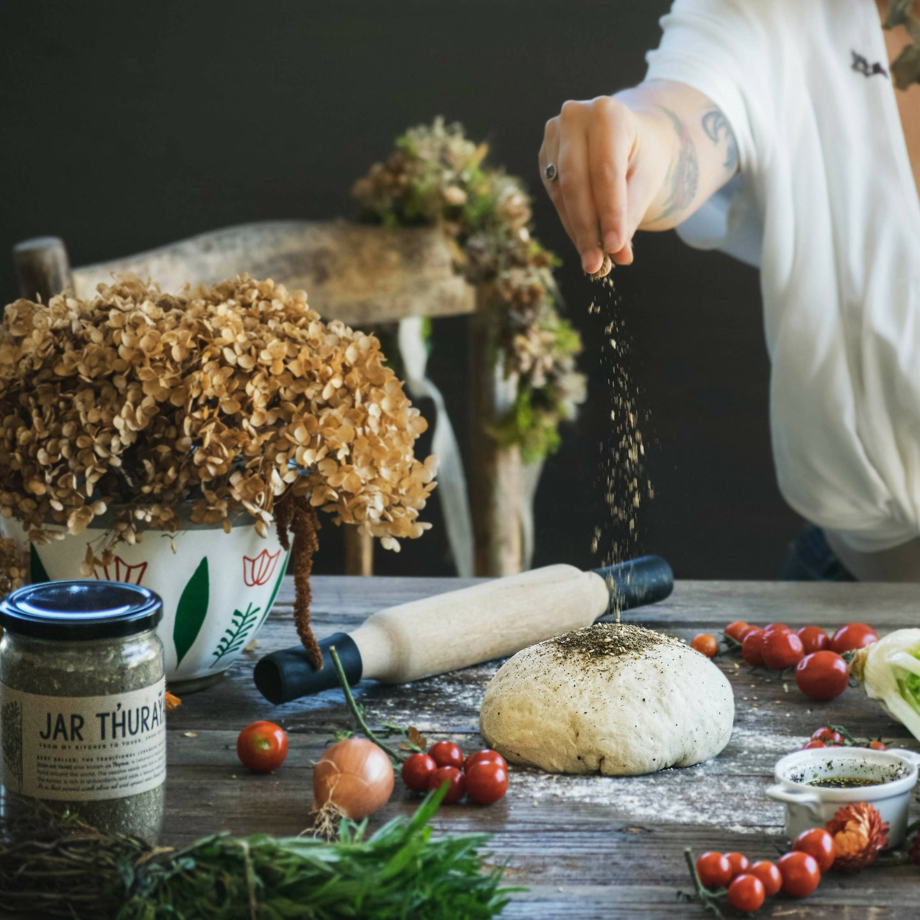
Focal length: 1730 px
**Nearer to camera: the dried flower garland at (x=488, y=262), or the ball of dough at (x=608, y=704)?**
the ball of dough

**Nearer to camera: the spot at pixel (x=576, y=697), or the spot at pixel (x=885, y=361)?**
the spot at pixel (x=576, y=697)

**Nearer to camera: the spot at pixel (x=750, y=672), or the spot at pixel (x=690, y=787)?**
the spot at pixel (x=690, y=787)

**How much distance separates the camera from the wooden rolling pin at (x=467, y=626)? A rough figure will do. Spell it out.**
one hundred eleven centimetres

